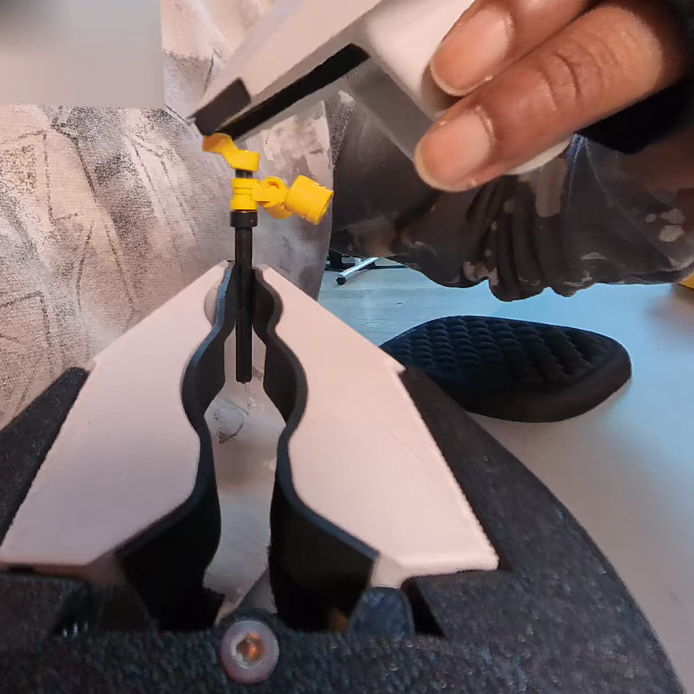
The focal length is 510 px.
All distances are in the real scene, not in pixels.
The Euclidean distance from point (472, 72) to point (441, 540) measures 87 mm.
The actual distance between point (347, 602) and point (224, 12) is close to 290 mm.
The distance between the lens and point (472, 72) is 105 mm.
The distance between the lens and point (613, 165) is 241 mm.
From the viewpoint of this photo, point (347, 602) is 74 mm away.
The estimated distance from point (656, 485) to point (353, 537) is 268 mm.
